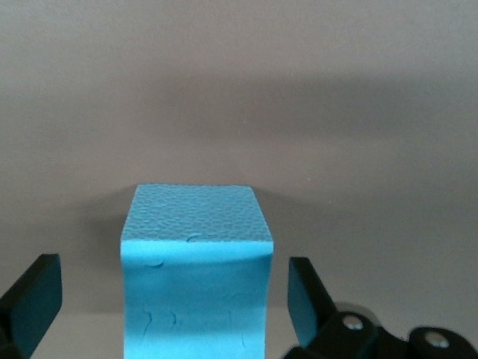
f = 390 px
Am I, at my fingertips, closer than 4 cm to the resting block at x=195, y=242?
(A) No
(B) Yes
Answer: B
